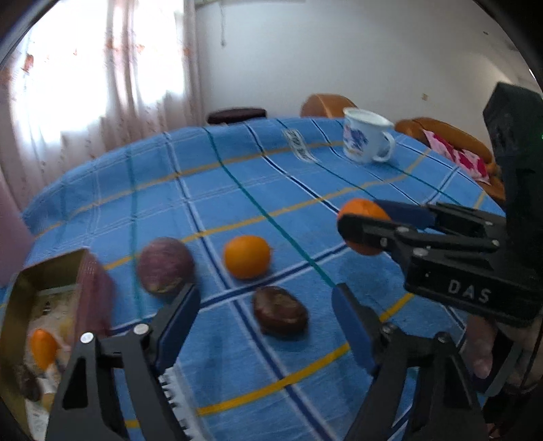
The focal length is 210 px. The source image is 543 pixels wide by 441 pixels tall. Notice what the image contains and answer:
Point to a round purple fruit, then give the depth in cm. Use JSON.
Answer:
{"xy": [165, 264], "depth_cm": 13.2}

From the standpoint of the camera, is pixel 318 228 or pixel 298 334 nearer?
pixel 298 334

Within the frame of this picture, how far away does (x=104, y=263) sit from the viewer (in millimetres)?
178

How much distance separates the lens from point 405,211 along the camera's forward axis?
0.136 m

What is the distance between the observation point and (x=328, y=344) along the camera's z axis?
12.6 cm

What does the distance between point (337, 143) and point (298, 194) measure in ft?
0.765

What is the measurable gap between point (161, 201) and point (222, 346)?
0.217 metres

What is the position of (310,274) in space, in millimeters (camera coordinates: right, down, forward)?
(39, 37, 175)

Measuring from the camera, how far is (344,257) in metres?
0.187

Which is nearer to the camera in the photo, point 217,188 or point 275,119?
point 217,188

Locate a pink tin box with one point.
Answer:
[51,305]

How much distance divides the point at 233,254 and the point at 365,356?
0.119 metres

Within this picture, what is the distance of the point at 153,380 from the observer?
0.045m

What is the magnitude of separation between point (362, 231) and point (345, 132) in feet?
1.082

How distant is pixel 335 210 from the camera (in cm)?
24.0

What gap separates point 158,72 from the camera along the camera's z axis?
1202 millimetres

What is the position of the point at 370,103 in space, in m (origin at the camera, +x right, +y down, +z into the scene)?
(1.274, -1.564, 1.933)

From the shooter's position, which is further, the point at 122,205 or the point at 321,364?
the point at 122,205

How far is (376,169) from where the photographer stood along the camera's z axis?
1.131 ft

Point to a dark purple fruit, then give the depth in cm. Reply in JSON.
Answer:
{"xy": [281, 315], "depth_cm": 12.0}
